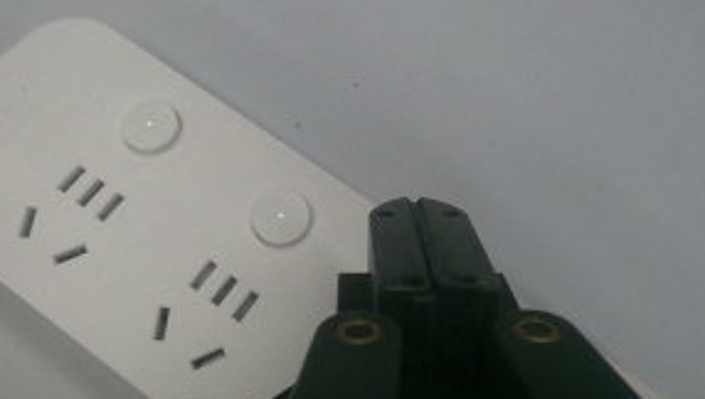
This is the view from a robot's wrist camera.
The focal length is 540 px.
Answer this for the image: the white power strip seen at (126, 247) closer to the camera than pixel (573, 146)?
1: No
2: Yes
2: Yes
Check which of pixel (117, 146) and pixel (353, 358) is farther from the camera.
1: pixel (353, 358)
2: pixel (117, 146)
2: pixel (117, 146)
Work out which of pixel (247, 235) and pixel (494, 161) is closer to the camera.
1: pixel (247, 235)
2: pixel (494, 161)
1: pixel (247, 235)
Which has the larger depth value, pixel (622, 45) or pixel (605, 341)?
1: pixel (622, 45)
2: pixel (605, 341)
1: pixel (622, 45)
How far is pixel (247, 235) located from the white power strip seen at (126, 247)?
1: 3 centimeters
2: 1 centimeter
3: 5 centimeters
1: 3 centimeters
